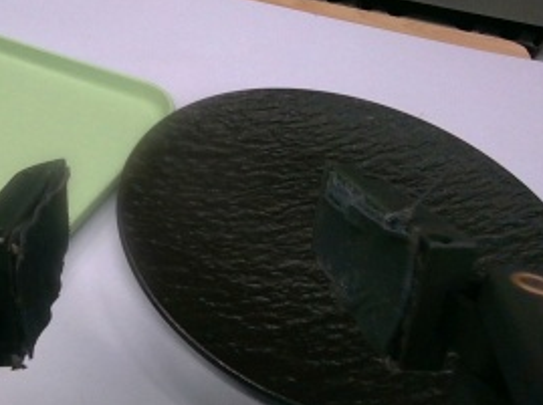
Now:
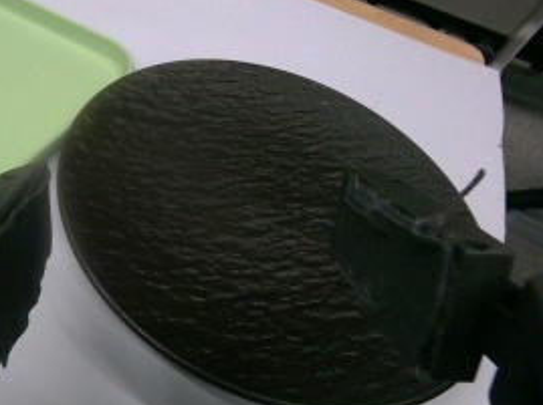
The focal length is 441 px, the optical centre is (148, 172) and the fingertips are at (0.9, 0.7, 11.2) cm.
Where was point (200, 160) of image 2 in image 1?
[252, 188]
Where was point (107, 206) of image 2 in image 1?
[169, 243]
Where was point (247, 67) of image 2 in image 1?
[284, 92]
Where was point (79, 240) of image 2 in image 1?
[147, 278]
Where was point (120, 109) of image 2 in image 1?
[167, 148]
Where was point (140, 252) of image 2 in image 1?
[208, 285]
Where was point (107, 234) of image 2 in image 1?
[173, 270]
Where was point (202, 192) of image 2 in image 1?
[259, 219]
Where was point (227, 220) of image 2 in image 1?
[289, 244]
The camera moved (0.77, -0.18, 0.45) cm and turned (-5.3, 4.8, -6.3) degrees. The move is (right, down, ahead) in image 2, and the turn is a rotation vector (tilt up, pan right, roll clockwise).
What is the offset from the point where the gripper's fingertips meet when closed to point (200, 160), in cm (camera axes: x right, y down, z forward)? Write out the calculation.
Match in image 1: (252, 188)
Lens distortion: small
With the camera's turn undone = (252, 188) rotated by (5.3, -4.8, 6.3) degrees = (214, 156)
Parallax in x = 214 - 200 = 14 px
Pixels from centre = 214 - 148 = 66 px
Depth = (focal length * move right - pixels from centre * move ahead) / parallax = (441 * 0.77 - 66 * 0.45) / 14 = (339.57 - 29.7) / 14 = 309.87 / 14 = 22.1 cm
Right of the camera = (x - centre x) * depth / focal length = (200 - 148) * 22.1 / 441 = 2.6 cm
Down from the camera = (y - centre y) * depth / focal length = (160 - 172) * 22.1 / 441 = -0.6 cm
From the fingertips = (right, down, depth) - fingertips = (2.6, -0.6, 22.1) - (0.9, 0.7, 11.2) = (1.7, -1.3, 10.9) cm
Is that point where the fingertips would close? no
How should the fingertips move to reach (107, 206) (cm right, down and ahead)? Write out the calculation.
Match in image 1: (169, 243)
Lens distortion: small
With the camera's turn undone = (169, 243) rotated by (5.3, -4.8, 6.3) degrees = (126, 202)
Parallax in x = 126 - 107 = 19 px
Pixels from centre = 126 - 148 = -22 px
Depth = (focal length * move right - pixels from centre * move ahead) / parallax = (441 * 0.77 - (-22) * 0.45) / 19 = (339.57 - (-9.9)) / 19 = 349.47 / 19 = 18.4 cm
Right of the camera = (x - centre x) * depth / focal length = (107 - 148) * 18.4 / 441 = -1.7 cm
Down from the camera = (y - centre y) * depth / focal length = (206 - 172) * 18.4 / 441 = 1.4 cm
From the fingertips = (right, down, depth) - fingertips = (-1.7, 1.4, 18.4) - (0.9, 0.7, 11.2) = (-2.6, 0.7, 7.2) cm
Is that point where the fingertips would close? no
